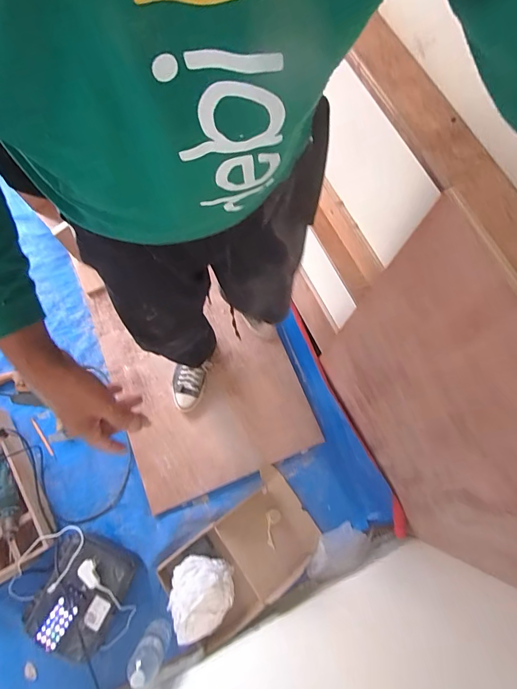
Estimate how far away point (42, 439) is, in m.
1.249
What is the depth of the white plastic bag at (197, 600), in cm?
105.9
